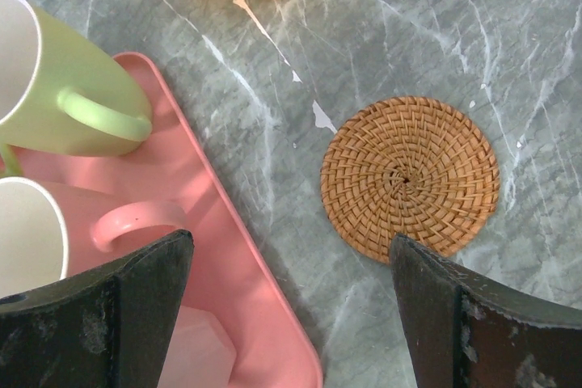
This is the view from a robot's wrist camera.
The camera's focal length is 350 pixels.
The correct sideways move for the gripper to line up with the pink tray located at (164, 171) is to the left.
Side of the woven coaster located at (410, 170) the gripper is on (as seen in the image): left
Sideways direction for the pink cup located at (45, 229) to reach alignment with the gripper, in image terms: right.
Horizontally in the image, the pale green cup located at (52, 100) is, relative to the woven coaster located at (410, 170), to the left.
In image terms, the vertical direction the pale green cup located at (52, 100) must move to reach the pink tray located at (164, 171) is down.
